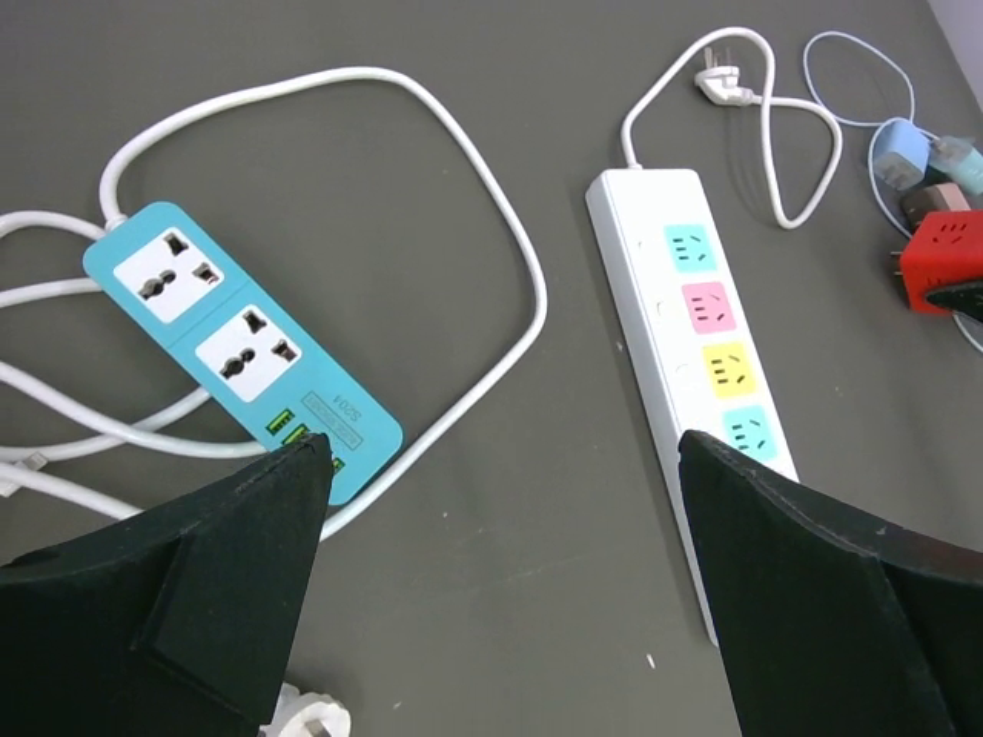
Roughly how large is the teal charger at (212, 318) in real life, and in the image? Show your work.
Real size ≈ 15.7 cm
Opposite edges: (119, 226), (372, 474)
Size in pixels = √((372 - 119)² + (474 - 226)²) = 354 px
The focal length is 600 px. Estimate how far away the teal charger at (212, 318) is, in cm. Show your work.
Distance from the camera = focal length × real size / size in pixels = 600 × 15.7 / 354 = 26.6 cm
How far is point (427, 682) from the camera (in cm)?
29.2
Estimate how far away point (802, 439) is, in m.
0.412
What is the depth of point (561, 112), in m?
0.426
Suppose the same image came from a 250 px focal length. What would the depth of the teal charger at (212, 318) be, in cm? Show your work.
Distance from the camera = focal length × real size / size in pixels = 250 × 15.7 / 354 = 11.1 cm
